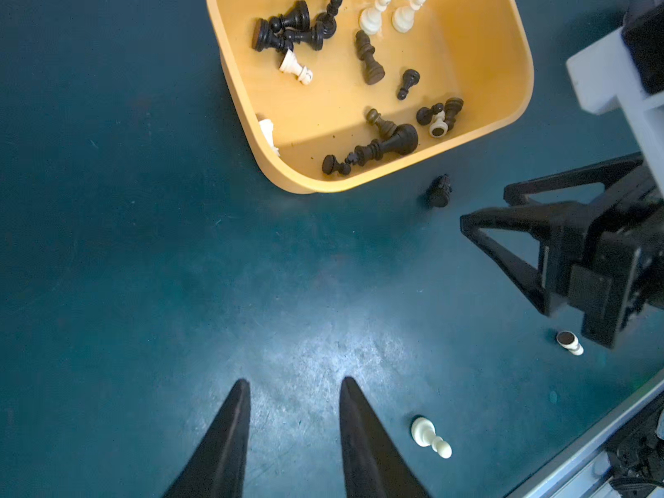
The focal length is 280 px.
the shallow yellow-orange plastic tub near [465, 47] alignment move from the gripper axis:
right by 0.159 metres, then up by 0.123 metres
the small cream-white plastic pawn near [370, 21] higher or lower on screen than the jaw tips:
higher
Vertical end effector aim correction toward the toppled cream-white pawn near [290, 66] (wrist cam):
up
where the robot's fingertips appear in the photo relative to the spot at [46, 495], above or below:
above
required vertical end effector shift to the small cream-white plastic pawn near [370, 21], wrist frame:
up by 0.141 metres
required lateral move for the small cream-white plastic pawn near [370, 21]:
right
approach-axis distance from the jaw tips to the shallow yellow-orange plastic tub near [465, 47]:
0.246 metres
